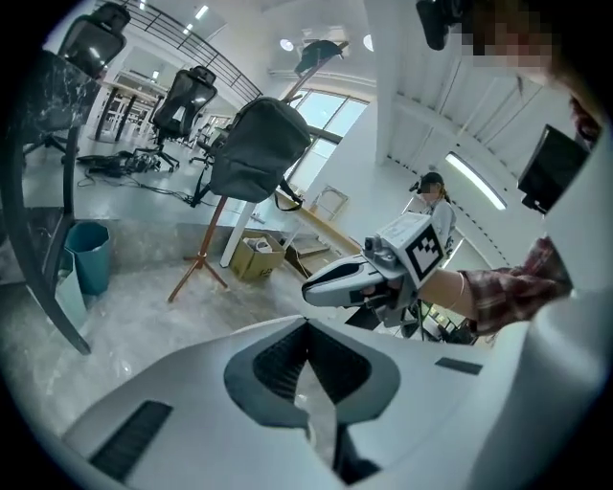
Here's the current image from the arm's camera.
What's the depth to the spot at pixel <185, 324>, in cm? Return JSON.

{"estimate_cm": 56.7}

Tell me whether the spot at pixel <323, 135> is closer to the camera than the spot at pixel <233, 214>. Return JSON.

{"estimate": false}

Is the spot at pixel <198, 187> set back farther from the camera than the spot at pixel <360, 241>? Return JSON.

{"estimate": false}

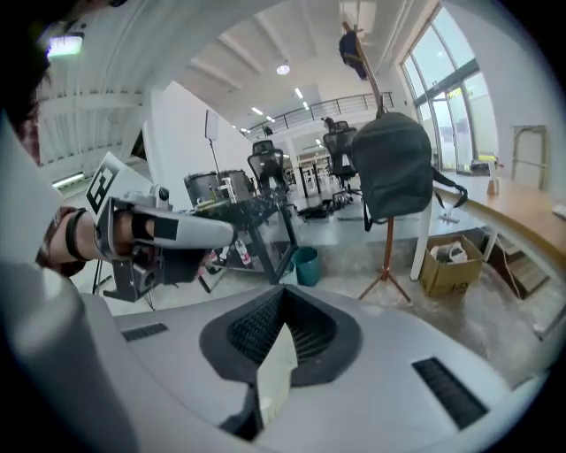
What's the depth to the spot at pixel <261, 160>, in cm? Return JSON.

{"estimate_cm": 176.5}

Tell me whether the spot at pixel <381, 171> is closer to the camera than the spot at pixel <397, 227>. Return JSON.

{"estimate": true}

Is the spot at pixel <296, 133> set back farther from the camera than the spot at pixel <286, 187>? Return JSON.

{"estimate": true}

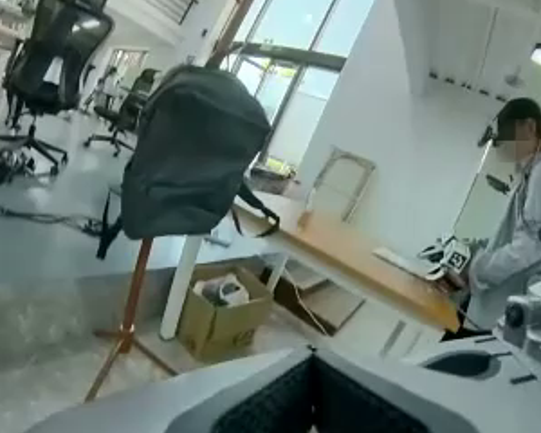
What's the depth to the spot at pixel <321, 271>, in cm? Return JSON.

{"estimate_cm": 80.7}

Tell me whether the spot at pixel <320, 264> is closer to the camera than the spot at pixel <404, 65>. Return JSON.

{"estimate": true}

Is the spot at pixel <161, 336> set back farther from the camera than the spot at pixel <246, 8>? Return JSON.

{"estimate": true}

